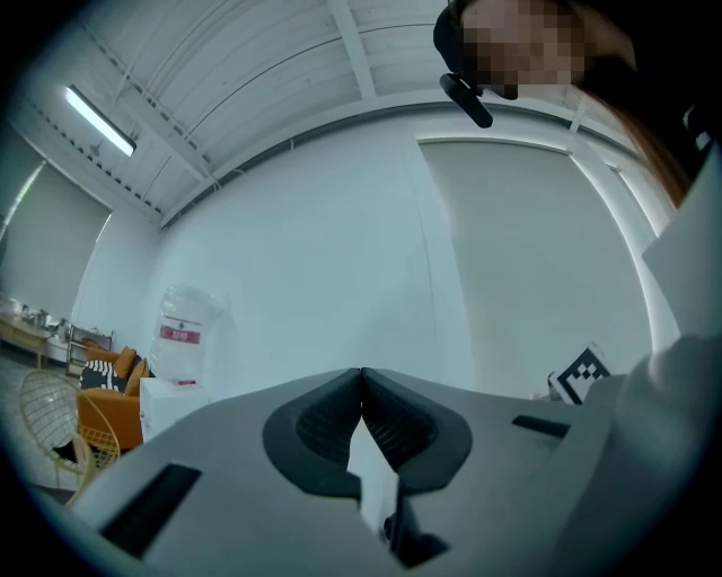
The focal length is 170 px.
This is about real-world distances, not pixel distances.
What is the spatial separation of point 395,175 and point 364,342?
89.3 cm

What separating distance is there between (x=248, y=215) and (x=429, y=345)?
4.743 feet

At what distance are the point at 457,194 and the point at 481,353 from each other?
34.36 inches

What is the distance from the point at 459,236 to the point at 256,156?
223.1 cm

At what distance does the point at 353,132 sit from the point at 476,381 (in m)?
1.941

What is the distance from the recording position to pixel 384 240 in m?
0.701

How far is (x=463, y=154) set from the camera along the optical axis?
986 millimetres

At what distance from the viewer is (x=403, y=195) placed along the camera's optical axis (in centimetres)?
78.0

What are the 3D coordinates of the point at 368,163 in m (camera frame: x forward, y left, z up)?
(0.960, -0.043, 0.799)

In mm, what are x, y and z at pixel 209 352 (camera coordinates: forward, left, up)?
(735, 856, -366)

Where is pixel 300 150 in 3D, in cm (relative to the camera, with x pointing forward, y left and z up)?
(133.7, 59.0, 132.9)

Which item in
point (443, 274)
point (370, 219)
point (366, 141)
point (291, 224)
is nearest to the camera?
point (443, 274)

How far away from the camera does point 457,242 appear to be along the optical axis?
29.64 inches

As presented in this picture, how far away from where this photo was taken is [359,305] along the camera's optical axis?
2.014ft

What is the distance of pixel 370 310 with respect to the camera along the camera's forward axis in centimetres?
59.7

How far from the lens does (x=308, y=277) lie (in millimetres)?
724

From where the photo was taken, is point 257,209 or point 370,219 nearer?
point 370,219

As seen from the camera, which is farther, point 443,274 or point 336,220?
point 336,220

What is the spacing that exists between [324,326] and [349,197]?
0.686 metres

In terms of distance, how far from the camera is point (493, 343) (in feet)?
1.818

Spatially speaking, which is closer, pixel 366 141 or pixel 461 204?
pixel 461 204

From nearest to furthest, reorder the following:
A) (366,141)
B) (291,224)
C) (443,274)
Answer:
(443,274), (291,224), (366,141)

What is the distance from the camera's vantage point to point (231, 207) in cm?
129.9
